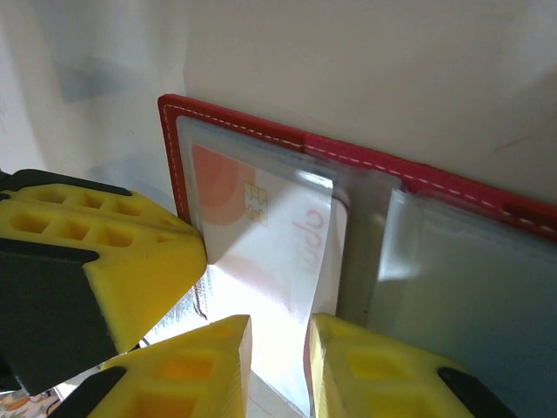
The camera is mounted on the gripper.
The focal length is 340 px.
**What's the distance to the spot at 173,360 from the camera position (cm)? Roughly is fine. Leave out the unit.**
7

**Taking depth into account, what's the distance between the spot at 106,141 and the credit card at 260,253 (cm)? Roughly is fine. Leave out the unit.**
12

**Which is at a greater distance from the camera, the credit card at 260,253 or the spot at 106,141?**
spot at 106,141

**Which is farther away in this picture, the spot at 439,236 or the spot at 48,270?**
spot at 48,270

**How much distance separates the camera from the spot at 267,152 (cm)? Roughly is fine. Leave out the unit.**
9

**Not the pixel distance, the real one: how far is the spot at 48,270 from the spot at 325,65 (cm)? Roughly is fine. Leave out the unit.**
9

